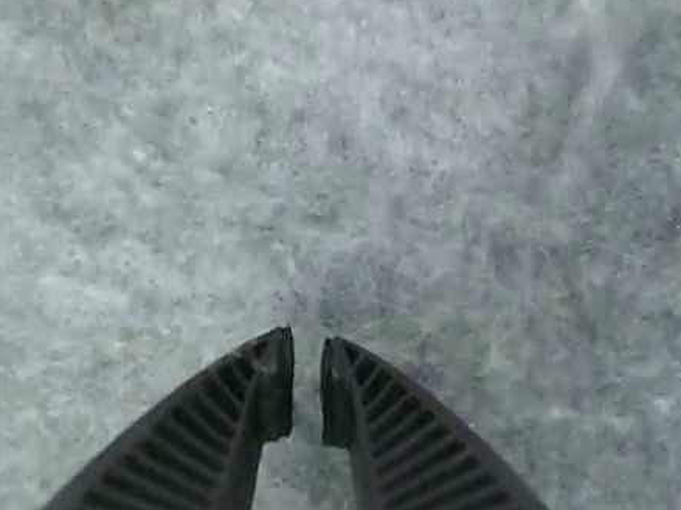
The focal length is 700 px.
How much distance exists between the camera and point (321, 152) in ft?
0.47

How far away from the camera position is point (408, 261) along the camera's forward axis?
0.470 feet

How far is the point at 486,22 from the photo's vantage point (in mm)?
150

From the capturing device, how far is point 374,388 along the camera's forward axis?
0.12 meters

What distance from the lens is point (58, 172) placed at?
0.14 meters

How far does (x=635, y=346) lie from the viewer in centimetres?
14.5

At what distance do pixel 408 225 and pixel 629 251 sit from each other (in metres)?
0.05

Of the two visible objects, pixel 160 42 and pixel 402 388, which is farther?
pixel 160 42

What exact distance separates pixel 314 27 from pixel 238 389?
0.254 feet

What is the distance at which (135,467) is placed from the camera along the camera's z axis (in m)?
0.09

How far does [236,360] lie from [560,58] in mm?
94

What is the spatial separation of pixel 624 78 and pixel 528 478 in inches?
3.44

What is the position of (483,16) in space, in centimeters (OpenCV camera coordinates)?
(3.1, -5.2, 15.0)

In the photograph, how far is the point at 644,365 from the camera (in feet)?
0.47

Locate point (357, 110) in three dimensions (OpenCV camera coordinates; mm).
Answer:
(4, -30, 146)

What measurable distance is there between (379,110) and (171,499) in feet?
0.29

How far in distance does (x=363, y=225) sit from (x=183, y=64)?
0.163 ft

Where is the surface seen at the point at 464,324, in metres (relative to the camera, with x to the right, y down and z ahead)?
(0.025, 0.014, 0.143)

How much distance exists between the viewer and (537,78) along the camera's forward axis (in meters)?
0.15

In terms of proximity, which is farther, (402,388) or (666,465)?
(666,465)
